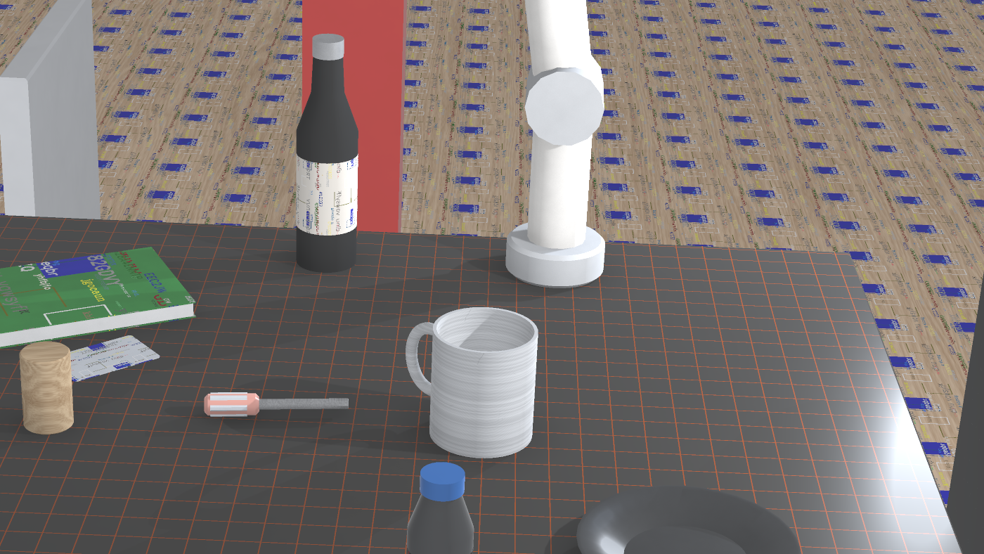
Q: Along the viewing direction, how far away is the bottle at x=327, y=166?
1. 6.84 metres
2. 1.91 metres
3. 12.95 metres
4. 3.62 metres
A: 2. 1.91 metres
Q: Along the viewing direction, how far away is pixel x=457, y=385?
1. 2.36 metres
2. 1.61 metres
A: 2. 1.61 metres
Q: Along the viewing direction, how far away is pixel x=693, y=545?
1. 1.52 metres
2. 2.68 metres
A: 1. 1.52 metres
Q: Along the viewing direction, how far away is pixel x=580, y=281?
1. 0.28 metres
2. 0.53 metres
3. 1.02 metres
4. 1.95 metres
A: 4. 1.95 metres
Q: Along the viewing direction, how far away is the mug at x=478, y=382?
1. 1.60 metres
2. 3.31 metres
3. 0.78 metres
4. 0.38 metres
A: 1. 1.60 metres
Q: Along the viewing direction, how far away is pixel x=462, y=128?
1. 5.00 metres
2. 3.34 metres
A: 1. 5.00 metres
